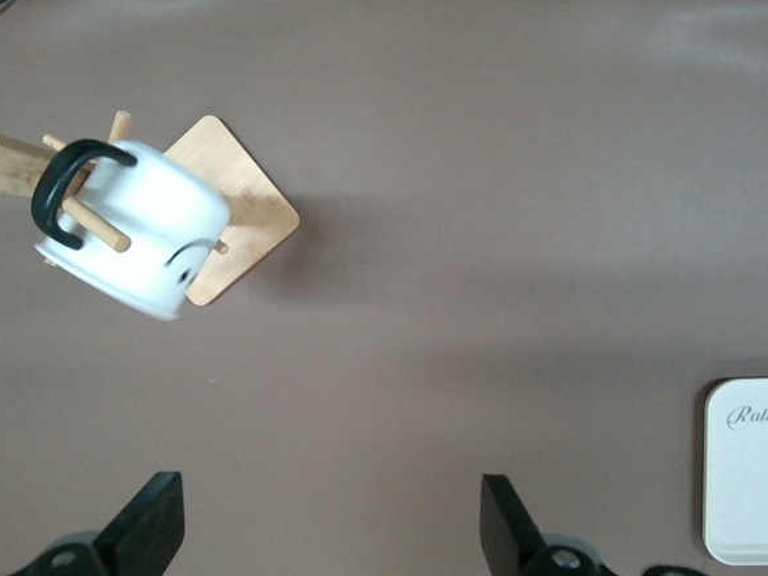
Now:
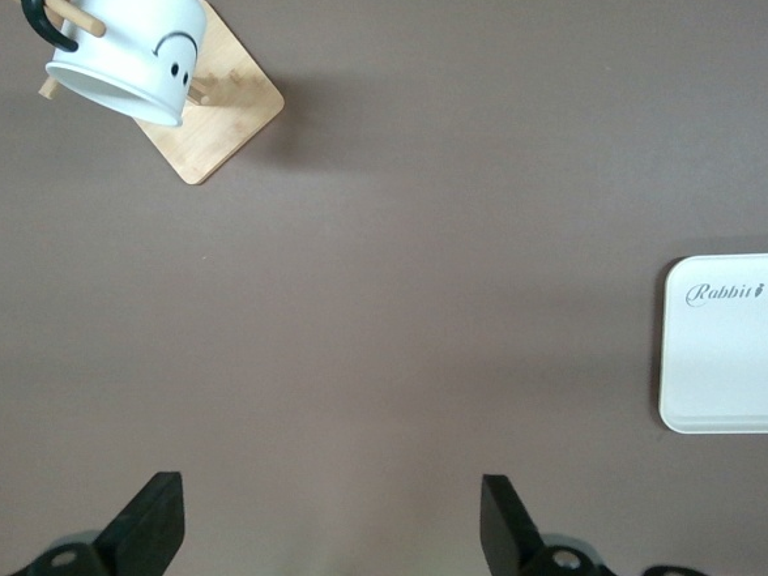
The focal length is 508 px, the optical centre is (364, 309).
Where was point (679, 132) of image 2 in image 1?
[714, 251]
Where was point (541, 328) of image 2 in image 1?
[575, 452]
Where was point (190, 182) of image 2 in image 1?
[198, 303]
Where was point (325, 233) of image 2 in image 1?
[344, 355]
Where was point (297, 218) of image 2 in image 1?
[313, 340]
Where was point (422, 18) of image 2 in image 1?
[445, 136]
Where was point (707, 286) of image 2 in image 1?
[748, 409]
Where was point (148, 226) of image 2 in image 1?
[153, 347]
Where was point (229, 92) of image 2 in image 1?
[241, 210]
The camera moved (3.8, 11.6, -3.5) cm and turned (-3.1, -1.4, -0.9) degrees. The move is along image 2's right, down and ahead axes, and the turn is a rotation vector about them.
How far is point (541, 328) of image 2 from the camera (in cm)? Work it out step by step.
Match in image 1: (575, 452)
Lens distortion: small
Corrected for the turn = (575, 452) rotated by (3.1, 1.4, 0.9) degrees = (585, 427)
Parallax in y = 427 − 328 = 99 px
Pixels from centre = 427 − 309 = 118 px
Depth = (focal length × move down − pixels from centre × move ahead) ÷ parallax = (508 × 11.6 − 118 × (-3.5)) ÷ 99 = (5892.8 − (-413)) ÷ 99 = 6305.8 ÷ 99 = 63.7 cm
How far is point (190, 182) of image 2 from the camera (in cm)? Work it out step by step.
Match in image 1: (198, 303)
Lens distortion: small
Corrected for the turn = (198, 303) rotated by (3.1, 1.4, 0.9) degrees = (212, 273)
Parallax in y = 273 − 182 = 91 px
Pixels from centre = 273 − 309 = -36 px
Depth = (focal length × move down − pixels from centre × move ahead) ÷ parallax = (508 × 11.6 − (-36) × (-3.5)) ÷ 91 = (5892.8 − 126) ÷ 91 = 5766.8 ÷ 91 = 63.4 cm
